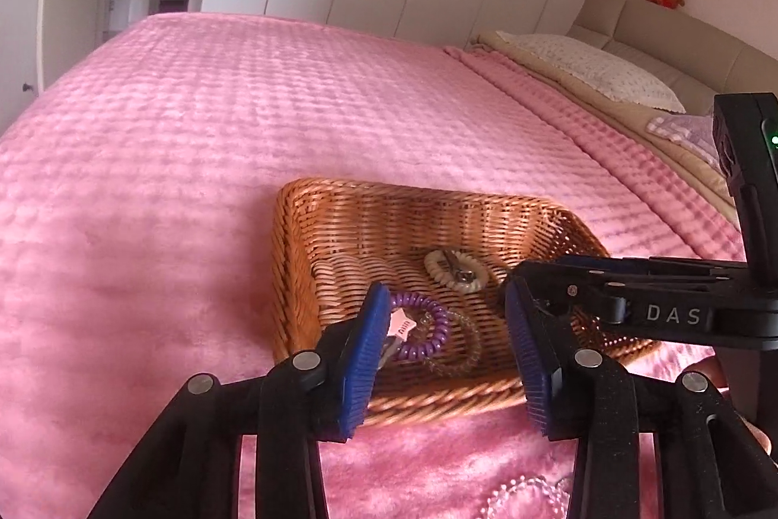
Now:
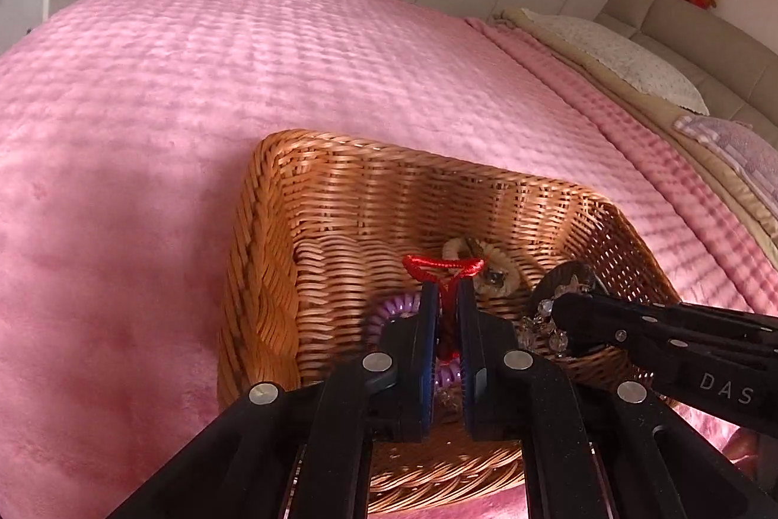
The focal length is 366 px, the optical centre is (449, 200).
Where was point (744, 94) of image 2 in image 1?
[718, 87]
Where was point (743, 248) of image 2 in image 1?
[722, 235]
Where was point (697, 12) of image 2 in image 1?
[665, 13]
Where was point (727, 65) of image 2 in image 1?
[699, 61]
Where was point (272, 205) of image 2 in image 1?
[295, 235]
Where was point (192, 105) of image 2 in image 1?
[211, 161]
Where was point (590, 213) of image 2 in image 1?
[550, 220]
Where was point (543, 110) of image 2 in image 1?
[518, 131]
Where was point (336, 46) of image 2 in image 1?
[325, 94]
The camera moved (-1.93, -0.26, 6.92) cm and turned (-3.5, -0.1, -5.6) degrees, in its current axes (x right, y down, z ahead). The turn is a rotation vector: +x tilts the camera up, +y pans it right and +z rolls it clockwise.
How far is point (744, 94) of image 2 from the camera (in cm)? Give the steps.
Match in image 1: (718, 87)
Lens distortion: too large to triangulate
Depth by eye ≈ 105.3 cm
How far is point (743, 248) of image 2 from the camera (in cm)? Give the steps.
Match in image 1: (722, 235)
Lens distortion: too large to triangulate
Depth by eye ≈ 58.0 cm
